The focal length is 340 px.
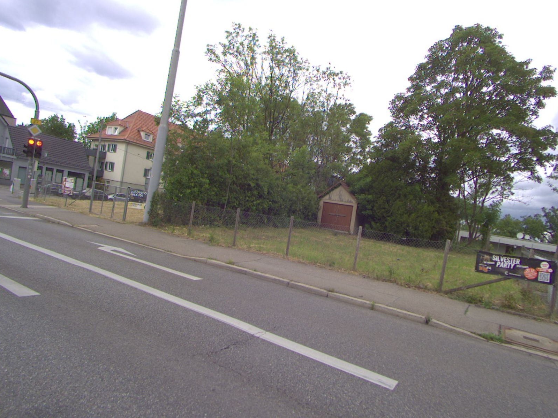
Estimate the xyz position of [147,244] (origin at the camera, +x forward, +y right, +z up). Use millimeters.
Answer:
(10941, -4148, -1092)

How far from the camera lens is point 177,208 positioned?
15.5 meters

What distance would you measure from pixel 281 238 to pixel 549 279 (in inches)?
429

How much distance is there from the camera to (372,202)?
2467 cm

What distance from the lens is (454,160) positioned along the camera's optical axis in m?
23.2

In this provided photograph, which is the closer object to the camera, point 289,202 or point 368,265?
point 368,265

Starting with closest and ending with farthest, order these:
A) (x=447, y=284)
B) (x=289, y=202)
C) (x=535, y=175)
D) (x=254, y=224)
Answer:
(x=447, y=284) → (x=254, y=224) → (x=289, y=202) → (x=535, y=175)

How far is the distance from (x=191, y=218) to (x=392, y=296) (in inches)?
328

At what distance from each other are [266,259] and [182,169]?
737 cm

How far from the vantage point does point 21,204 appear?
17.9 meters

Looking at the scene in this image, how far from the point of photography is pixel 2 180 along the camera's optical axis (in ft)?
138

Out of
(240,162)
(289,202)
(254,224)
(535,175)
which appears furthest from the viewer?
(535,175)

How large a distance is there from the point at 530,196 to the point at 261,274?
36175mm

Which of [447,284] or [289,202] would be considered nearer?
[447,284]

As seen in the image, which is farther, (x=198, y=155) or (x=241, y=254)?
(x=198, y=155)

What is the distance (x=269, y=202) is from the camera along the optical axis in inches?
792

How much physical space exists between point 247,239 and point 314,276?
6.41m

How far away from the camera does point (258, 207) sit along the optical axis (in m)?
19.2

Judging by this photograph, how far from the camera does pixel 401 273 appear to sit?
1026cm

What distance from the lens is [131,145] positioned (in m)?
55.1

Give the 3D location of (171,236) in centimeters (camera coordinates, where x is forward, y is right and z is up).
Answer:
(1305, -406, -101)

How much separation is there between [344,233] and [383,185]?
4573 millimetres

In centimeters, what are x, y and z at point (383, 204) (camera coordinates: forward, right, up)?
(2421, 740, 28)
